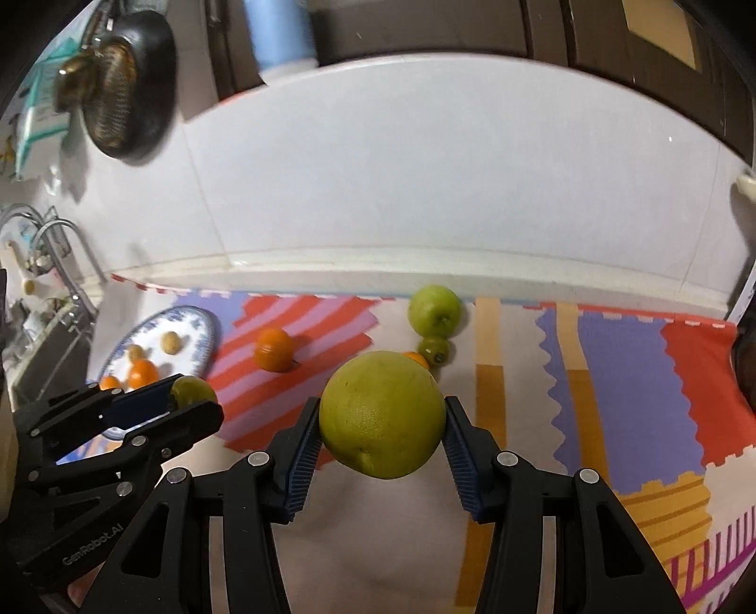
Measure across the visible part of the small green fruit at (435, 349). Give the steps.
True size ≈ 2.7 cm
Opposite edges: (425, 337), (446, 362)
Apparent size = √((446 − 425)² + (362 − 337)²) = 33 px
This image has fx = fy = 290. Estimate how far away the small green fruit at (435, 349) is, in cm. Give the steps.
Distance from the camera = focal length × true size / apparent size = 290 × 2.7 / 33 = 23.7 cm
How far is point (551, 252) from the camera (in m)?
0.247
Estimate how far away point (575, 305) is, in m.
0.256
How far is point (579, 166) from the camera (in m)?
0.180
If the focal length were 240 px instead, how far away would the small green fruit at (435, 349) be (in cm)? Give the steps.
Distance from the camera = focal length × true size / apparent size = 240 × 2.7 / 33 = 19.6 cm
